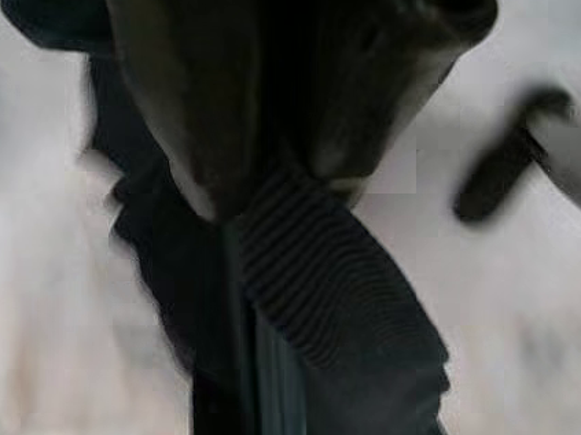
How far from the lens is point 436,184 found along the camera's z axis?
0.714m

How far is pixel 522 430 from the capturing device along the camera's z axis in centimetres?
81.1

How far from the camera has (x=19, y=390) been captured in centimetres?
73.8

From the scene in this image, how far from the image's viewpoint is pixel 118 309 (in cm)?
72.7

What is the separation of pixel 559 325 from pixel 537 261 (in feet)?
0.330

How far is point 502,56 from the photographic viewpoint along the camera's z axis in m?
0.686

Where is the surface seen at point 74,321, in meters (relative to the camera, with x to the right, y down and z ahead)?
(-0.300, 0.145, 0.726)

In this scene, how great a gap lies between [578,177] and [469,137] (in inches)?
9.87

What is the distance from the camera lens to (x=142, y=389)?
74.8 centimetres

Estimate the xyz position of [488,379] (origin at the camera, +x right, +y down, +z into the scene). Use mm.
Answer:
(283, 234, 792)

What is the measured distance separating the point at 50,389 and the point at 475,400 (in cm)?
61.7

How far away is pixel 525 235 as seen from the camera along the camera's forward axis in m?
0.734

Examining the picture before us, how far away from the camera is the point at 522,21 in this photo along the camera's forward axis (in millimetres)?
680

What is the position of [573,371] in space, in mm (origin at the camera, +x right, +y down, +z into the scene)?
(392, 216, 778)

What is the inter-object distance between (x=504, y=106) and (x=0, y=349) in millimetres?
740

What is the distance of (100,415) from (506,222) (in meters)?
0.617

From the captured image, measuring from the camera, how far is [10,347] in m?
0.727

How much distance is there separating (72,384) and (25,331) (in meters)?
0.101
